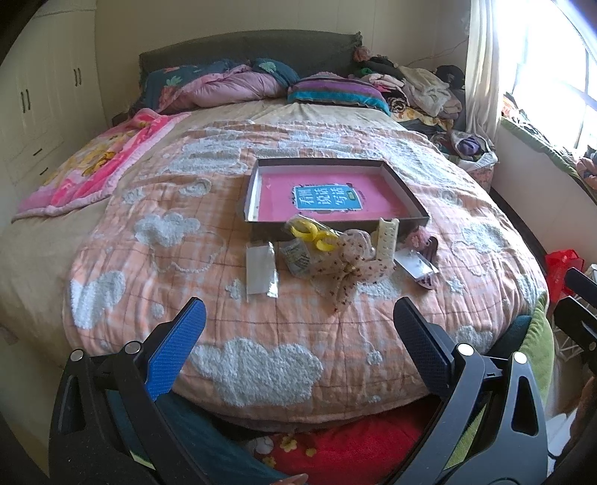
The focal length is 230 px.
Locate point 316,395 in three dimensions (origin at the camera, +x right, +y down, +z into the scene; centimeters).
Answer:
(2.2, 18.6, 22.5)

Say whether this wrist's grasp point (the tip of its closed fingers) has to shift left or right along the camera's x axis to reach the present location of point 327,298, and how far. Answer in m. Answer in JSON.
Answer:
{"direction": "right", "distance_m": 0.038}

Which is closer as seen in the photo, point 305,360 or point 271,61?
point 305,360

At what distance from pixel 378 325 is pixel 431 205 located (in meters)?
0.315

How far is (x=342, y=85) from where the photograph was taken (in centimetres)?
112.5

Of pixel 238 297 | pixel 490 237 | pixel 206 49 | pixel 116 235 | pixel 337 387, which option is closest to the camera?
pixel 337 387

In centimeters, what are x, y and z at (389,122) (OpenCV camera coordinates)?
(44.5, -55.8, 95.7)

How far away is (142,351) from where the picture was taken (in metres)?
0.061

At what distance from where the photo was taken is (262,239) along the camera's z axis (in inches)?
13.53

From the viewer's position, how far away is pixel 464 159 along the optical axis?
1.227 metres

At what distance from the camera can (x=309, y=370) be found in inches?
9.10

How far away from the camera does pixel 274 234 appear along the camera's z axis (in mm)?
339

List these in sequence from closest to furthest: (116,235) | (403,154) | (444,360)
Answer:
(444,360) → (116,235) → (403,154)

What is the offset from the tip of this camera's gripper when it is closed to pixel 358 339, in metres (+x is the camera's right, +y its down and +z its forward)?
(0.072, 0.087, 0.118)

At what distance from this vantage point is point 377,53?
5.334 ft

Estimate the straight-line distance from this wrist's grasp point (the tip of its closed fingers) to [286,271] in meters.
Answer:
0.182

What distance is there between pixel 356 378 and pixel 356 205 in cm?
29.9

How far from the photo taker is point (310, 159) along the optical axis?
19.49 inches

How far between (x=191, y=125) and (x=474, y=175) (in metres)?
1.748

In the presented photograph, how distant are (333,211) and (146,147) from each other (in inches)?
30.03

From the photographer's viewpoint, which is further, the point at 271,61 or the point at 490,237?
the point at 271,61

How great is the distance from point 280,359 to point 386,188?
403mm

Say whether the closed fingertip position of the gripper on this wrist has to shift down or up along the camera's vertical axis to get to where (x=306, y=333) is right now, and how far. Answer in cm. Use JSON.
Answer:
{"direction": "down", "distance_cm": 7.8}

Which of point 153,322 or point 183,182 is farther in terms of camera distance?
point 183,182

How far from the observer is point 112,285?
0.872 feet

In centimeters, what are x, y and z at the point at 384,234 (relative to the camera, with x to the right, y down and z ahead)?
(12.4, -0.4, 31.1)

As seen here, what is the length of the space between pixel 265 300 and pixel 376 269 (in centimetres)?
14.5
